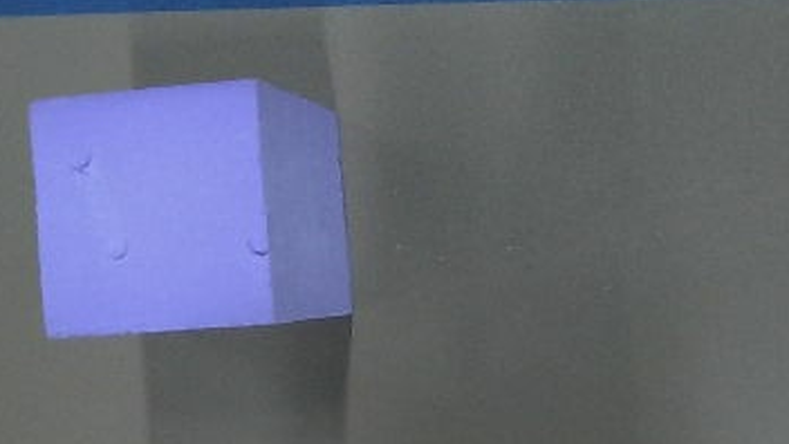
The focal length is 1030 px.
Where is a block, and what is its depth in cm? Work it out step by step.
Pixel: (191, 198)
Edge pixels: (40, 218), (341, 195)
Span in pixels = √((341 − 40)² + (218 − 195)²) = 302 px
Real span ≈ 8.1 cm
Depth = focal length × real span / span in pixels = 1030 × 8.1 / 302 = 27.6 cm
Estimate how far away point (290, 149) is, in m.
0.27
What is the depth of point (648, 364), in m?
0.30
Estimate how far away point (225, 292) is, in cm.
25.4
